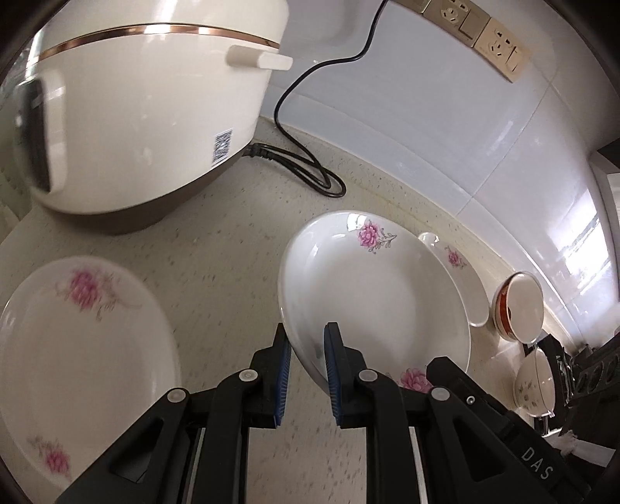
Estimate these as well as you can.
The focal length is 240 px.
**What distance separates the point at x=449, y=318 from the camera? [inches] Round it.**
6

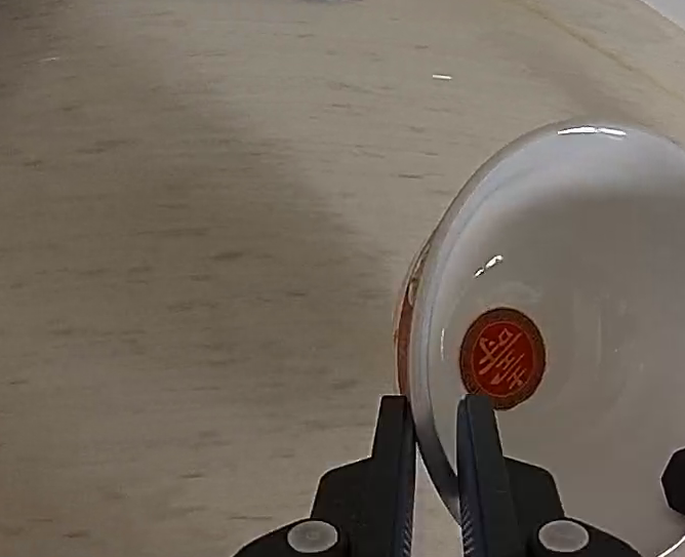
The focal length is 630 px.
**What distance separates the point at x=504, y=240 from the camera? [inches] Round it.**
6

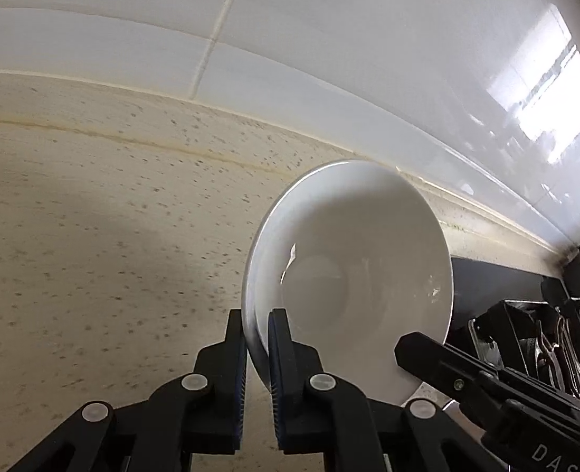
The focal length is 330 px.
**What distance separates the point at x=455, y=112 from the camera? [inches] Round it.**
12

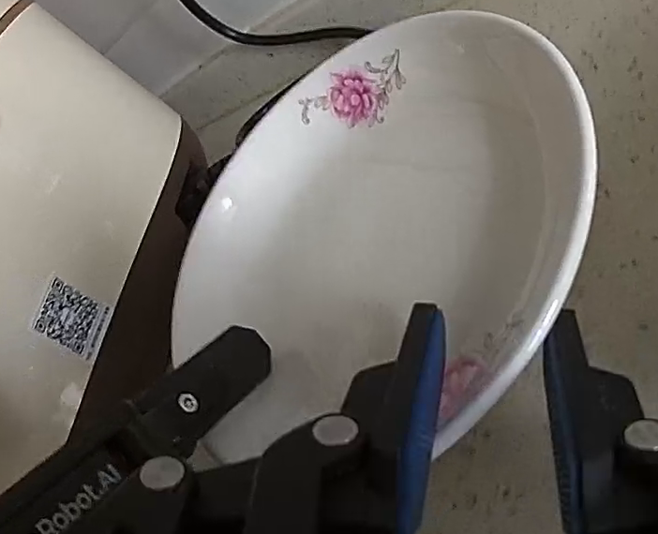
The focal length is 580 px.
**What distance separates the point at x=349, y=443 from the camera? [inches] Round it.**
3

